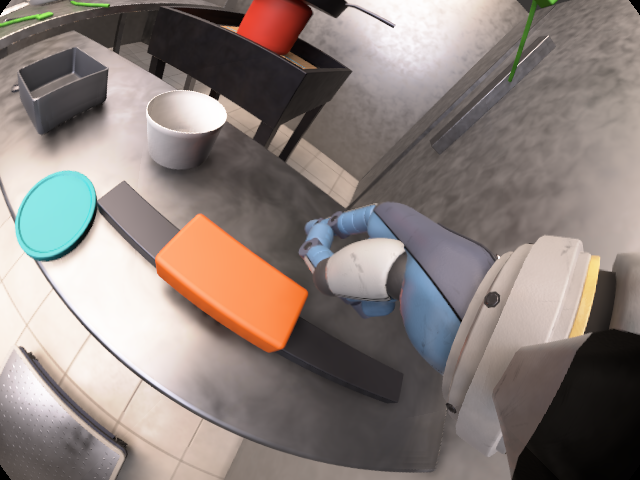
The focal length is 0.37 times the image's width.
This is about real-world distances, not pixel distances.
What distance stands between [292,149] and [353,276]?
1.532 m

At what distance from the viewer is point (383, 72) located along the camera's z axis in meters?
1.580

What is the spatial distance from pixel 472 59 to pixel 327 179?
5.589ft

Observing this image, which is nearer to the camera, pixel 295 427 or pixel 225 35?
pixel 295 427

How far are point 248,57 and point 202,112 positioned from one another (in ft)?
1.805

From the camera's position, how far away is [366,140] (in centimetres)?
204.8

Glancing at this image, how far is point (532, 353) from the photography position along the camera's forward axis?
1.8cm

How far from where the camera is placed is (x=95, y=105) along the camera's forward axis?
0.651 ft

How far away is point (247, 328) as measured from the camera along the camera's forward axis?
0.515 feet

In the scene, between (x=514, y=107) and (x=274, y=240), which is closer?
(x=274, y=240)

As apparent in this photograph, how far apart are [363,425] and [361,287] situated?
0.733 ft

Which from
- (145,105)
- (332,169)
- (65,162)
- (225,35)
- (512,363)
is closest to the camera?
(512,363)

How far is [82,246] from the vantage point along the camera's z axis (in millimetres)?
141

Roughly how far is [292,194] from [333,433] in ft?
1.002

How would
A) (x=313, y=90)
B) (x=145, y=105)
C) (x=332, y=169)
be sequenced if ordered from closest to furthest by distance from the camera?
(x=145, y=105), (x=313, y=90), (x=332, y=169)

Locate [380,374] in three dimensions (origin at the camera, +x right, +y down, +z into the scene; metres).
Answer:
(0.068, 0.151, 0.230)

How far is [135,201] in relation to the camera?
0.179 meters

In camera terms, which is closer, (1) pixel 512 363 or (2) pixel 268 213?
(1) pixel 512 363

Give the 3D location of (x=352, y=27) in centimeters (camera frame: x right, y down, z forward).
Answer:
(26.9, -175.7, 137.7)

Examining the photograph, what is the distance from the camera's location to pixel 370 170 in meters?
2.192

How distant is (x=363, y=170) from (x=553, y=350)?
239.5 centimetres

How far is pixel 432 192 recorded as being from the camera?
0.814m

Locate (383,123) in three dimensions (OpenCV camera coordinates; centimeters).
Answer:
(56.9, -104.5, 188.7)
